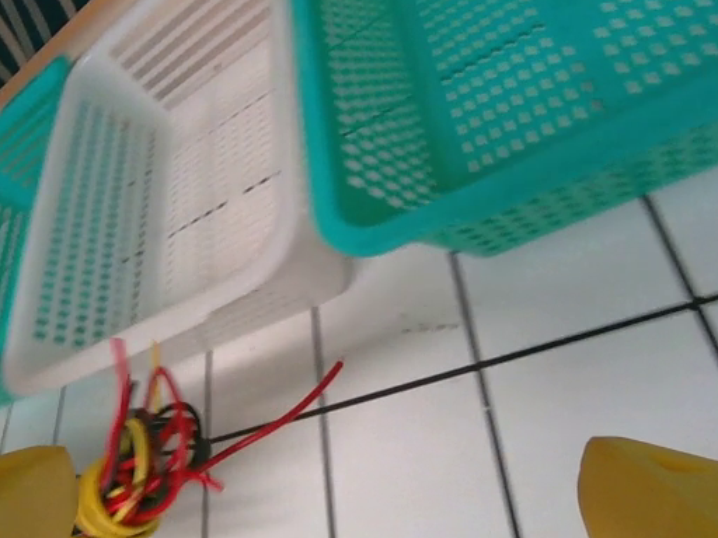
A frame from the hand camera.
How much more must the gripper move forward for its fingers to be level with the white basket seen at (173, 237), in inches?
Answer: 15.3 inches
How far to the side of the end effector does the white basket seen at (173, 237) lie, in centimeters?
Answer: 12.7 centimeters left
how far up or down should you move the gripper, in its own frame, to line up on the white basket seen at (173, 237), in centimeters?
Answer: 12.5 centimeters down
